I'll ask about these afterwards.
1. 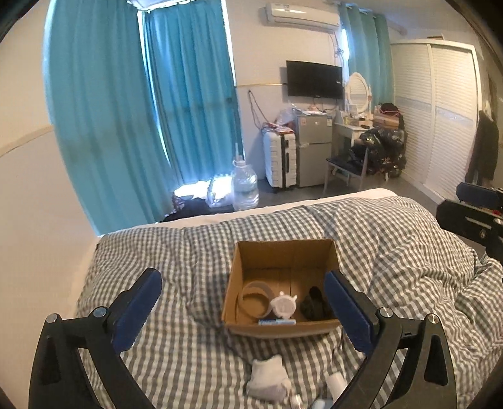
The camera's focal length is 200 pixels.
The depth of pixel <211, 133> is 86 in.
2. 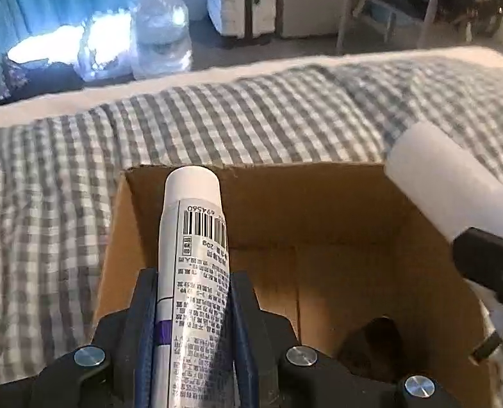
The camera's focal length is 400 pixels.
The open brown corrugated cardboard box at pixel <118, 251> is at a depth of 9 in.
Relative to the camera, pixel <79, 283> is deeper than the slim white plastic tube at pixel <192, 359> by 8 in.
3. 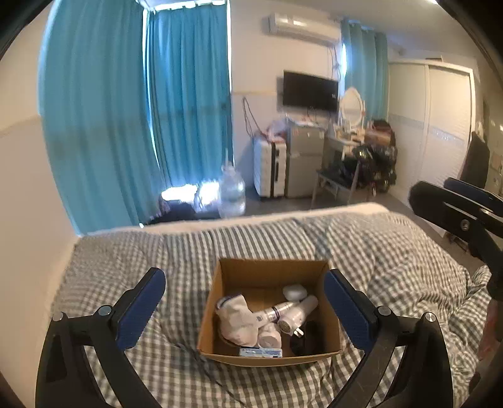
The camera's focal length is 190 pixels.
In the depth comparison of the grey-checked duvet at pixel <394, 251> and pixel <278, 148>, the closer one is the grey-checked duvet at pixel <394, 251>.
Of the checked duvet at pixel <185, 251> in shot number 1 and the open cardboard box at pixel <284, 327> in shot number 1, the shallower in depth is the open cardboard box.
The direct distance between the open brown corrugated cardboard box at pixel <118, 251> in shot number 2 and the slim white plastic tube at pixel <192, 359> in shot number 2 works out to 6 in.
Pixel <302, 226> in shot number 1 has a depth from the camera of 23 in.
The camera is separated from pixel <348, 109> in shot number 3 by 75 in.
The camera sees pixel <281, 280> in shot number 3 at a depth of 15 in.
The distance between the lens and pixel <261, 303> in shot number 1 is 16 in.
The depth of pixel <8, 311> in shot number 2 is 11 in.
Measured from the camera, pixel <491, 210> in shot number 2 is 5 in away.
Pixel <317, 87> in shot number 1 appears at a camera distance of 76 in.
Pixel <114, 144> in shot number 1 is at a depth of 41 in.
